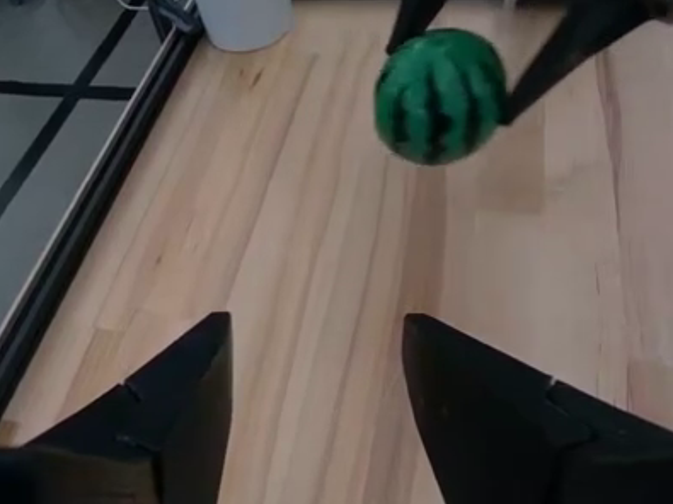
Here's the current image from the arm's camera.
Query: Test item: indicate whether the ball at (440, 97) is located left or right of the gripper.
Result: right
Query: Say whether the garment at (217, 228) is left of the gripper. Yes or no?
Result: Not visible
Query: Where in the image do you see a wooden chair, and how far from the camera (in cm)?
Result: No wooden chair visible
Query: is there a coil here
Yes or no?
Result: No
